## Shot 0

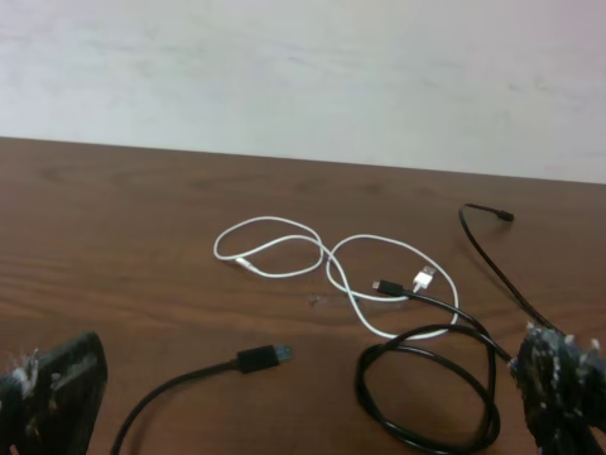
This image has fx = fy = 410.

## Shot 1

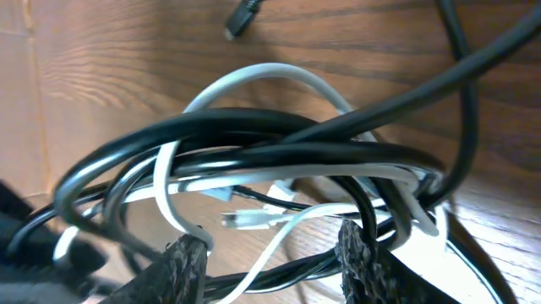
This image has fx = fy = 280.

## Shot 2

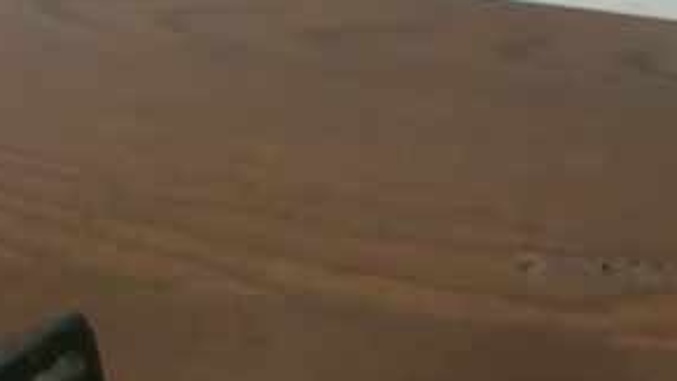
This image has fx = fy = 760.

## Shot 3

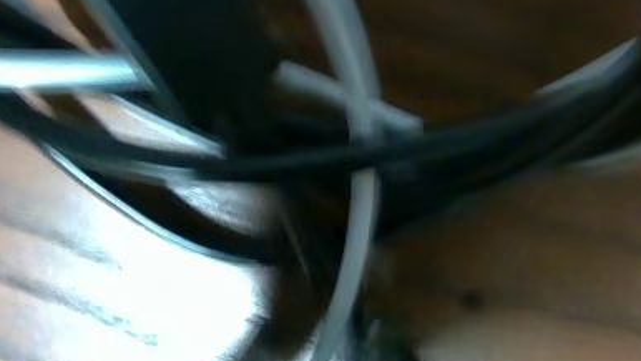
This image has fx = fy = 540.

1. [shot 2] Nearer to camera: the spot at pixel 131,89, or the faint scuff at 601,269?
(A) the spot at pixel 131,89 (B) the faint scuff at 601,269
(B)
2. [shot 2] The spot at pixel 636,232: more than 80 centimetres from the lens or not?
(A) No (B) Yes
(A)
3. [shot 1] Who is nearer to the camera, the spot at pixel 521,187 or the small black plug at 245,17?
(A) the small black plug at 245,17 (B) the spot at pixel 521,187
(B)
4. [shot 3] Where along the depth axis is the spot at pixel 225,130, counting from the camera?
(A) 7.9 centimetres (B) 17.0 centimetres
(A)
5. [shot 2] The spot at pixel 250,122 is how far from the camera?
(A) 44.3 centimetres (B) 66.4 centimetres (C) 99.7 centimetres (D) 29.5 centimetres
(A)
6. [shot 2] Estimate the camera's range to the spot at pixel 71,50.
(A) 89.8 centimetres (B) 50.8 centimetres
(B)
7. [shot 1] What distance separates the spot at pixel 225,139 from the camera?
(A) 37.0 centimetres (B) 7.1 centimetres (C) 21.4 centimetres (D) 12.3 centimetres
(B)
